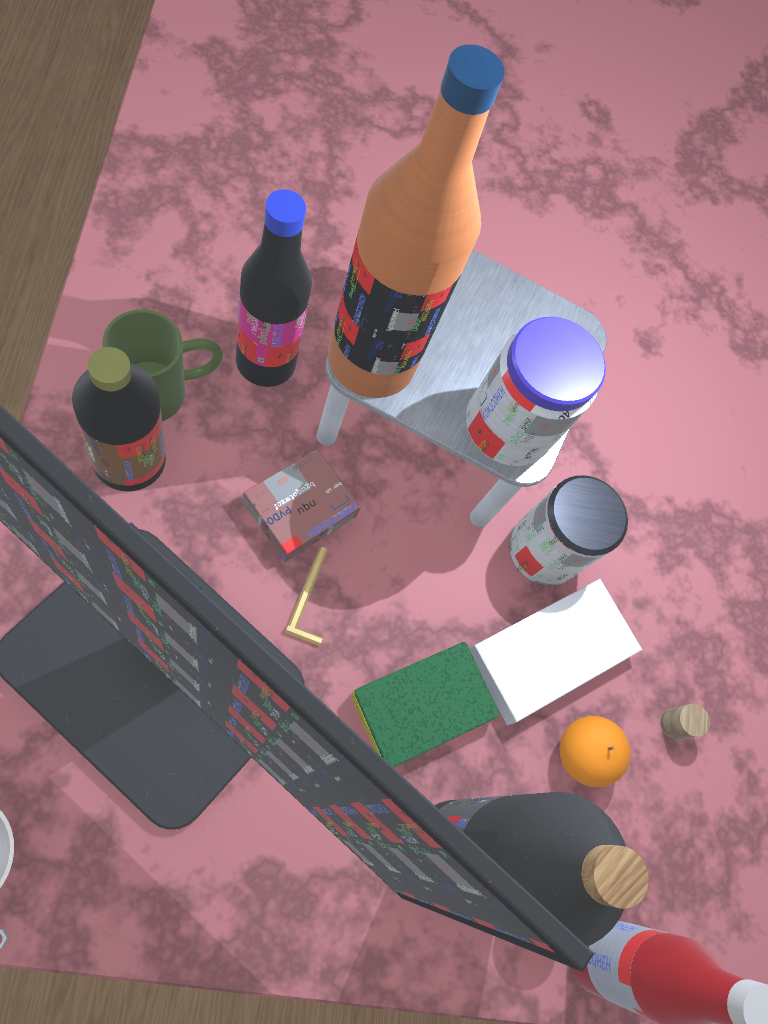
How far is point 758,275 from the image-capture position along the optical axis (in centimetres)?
101.3

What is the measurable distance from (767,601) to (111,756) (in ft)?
2.116

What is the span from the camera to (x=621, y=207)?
1.007 m

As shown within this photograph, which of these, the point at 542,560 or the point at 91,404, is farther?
the point at 542,560

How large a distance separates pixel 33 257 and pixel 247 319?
104.6cm

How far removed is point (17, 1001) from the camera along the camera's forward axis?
1.198 meters

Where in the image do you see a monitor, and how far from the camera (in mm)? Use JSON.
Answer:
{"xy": [231, 689], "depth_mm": 420}

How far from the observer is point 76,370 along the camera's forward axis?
2.647ft

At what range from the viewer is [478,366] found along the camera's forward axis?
73.7 cm

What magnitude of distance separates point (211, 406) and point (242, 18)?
1.648 ft

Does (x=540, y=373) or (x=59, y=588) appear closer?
(x=540, y=373)

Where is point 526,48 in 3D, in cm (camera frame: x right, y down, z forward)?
(17.8, -57.9, 106.5)

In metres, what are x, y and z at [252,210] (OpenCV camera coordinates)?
(-0.140, -0.320, 0.905)

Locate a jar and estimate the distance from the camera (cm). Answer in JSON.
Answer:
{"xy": [535, 390], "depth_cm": 60.4}

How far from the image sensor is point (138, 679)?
0.715 meters

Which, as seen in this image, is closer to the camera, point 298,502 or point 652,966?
point 652,966

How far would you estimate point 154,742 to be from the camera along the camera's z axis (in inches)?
27.59

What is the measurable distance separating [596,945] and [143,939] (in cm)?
35.5

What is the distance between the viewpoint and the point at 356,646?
2.527 ft
